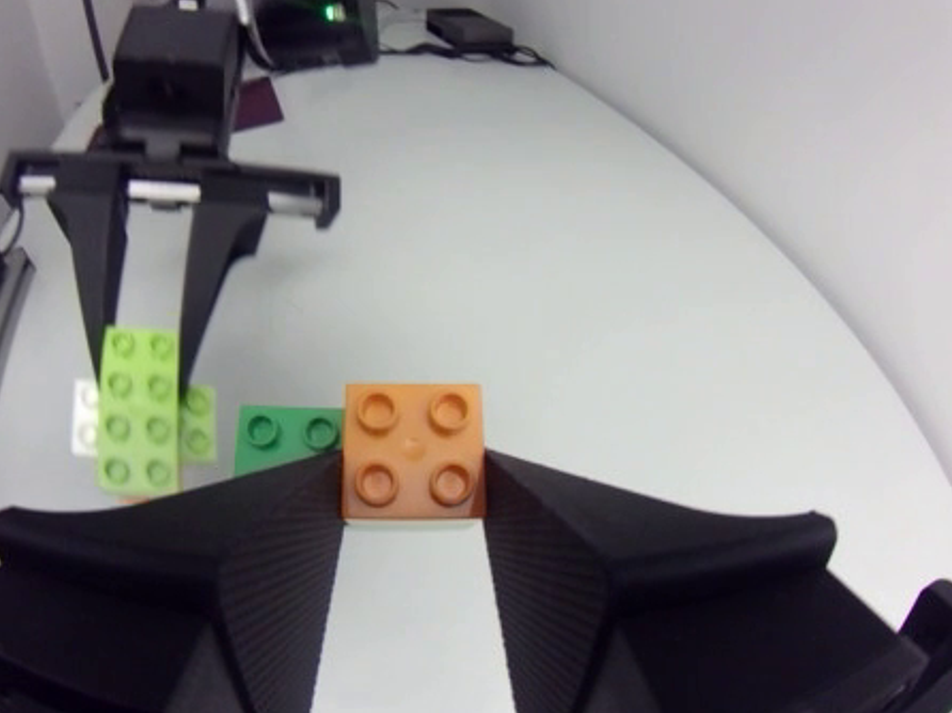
Input: 2 centimeters of clearance, enough for the orange brick?
Output: no
Input: depth from camera for the orange brick
[cm] Roughly is fine.
Output: Looks like 11 centimeters.
